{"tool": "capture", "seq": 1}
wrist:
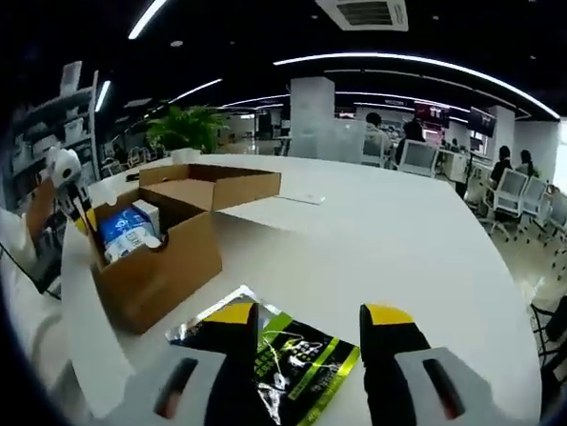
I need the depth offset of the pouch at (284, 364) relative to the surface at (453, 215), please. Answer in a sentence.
My estimate is -0.261 meters.
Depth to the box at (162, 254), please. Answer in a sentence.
The camera is 0.180 meters from the box at (162, 254).
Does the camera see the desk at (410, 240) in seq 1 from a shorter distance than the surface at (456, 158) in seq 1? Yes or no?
Yes
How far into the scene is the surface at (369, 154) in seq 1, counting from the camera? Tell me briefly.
Depth: 2.299 meters.
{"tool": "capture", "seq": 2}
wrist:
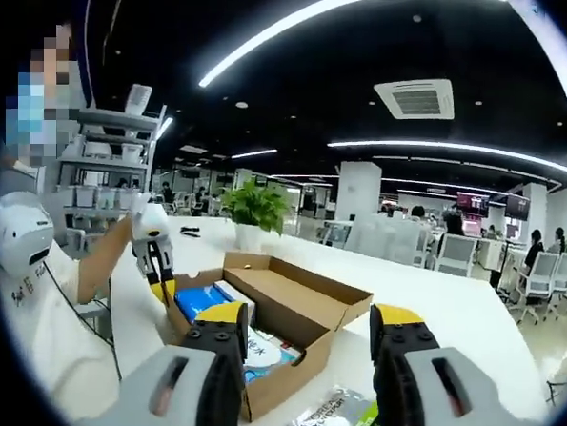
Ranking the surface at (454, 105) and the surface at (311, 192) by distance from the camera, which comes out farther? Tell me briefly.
Looks like the surface at (311, 192).
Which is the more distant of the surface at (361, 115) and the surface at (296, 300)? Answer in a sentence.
The farther one is the surface at (361, 115).
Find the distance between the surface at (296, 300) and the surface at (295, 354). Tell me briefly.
0.107 meters
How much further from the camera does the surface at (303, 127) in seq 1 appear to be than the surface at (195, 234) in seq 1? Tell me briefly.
Something like 0.972 meters.
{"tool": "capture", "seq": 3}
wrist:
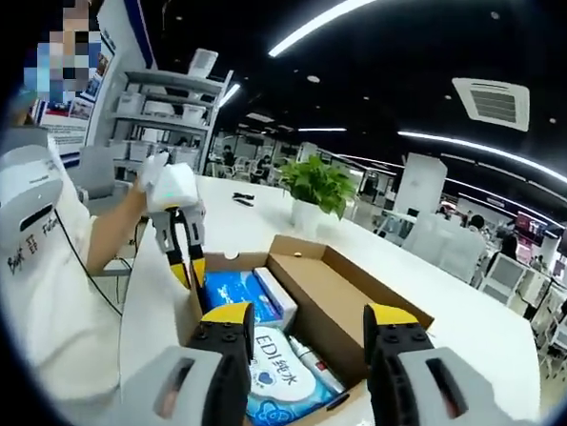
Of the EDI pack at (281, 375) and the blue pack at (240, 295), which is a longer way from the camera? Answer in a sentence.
I think the blue pack.
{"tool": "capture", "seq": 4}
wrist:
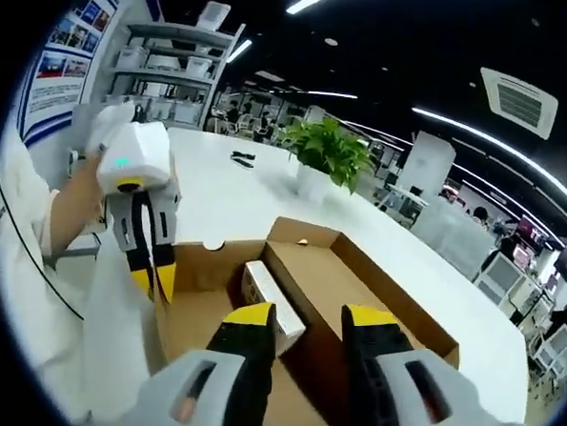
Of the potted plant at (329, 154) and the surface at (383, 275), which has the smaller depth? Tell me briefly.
Closer: the surface at (383, 275)
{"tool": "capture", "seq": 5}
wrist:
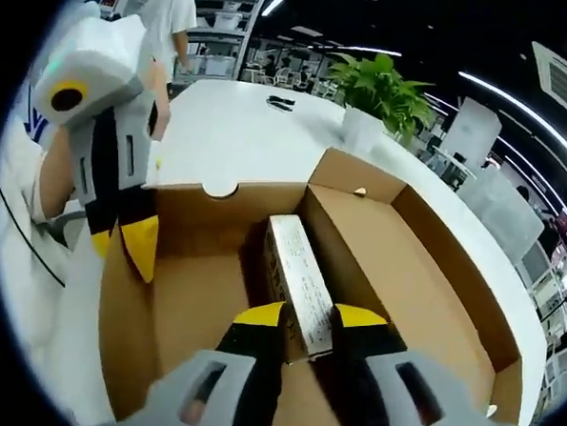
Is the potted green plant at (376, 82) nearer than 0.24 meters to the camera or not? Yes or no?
No
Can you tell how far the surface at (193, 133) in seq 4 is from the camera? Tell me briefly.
1.327 meters.
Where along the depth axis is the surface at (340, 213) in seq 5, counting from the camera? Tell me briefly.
0.162 meters.
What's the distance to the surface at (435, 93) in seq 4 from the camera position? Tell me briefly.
About 2.136 meters from the camera.
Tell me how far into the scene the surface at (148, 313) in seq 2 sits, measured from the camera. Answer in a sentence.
It's roughly 0.317 meters from the lens.
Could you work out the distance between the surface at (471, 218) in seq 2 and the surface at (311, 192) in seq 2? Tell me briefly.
Around 3.896 meters.
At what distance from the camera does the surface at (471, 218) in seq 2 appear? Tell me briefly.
Roughly 2.232 meters.
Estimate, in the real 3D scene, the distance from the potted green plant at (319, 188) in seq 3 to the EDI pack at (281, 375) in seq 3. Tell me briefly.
Roughly 0.735 meters.
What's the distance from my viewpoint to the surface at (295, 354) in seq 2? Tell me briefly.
Close to 0.252 meters.
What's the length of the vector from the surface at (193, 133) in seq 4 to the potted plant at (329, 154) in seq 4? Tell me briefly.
Around 1.133 meters.
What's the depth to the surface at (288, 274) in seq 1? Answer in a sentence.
It's roughly 0.259 meters from the lens.
